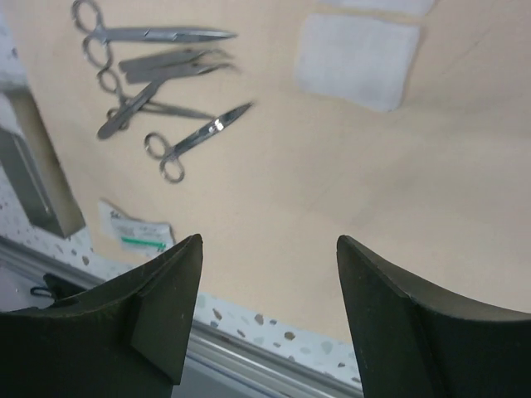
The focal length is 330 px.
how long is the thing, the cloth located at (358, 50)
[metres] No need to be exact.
It measures roughly 0.07 metres.
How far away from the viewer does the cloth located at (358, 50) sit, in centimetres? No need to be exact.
Maybe 19 centimetres.
